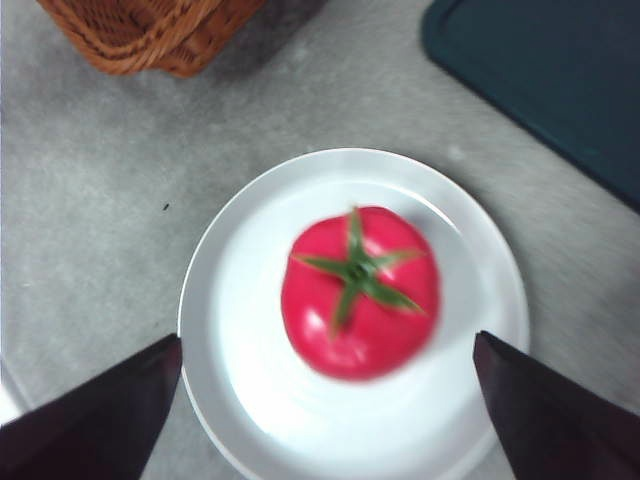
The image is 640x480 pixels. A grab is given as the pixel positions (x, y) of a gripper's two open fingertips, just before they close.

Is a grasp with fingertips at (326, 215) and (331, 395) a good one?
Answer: Yes

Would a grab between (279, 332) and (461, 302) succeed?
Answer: Yes

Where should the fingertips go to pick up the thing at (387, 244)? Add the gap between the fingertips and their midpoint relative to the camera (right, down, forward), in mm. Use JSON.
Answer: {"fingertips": [[294, 357], [428, 231]], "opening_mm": 90, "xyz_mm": [16, 27, 220]}

